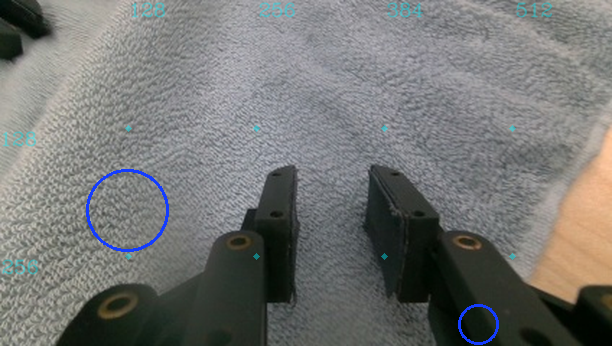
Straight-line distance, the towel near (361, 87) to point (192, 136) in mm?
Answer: about 85 millimetres
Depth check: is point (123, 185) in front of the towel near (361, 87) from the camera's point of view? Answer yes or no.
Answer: yes
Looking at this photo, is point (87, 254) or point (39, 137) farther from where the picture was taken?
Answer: point (39, 137)
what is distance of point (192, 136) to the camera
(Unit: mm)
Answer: about 148 millimetres
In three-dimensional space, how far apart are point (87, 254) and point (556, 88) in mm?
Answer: about 220 millimetres
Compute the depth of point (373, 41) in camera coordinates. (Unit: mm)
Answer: about 169 millimetres
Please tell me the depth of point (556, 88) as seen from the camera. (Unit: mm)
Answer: about 152 millimetres
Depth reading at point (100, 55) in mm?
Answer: about 156 millimetres
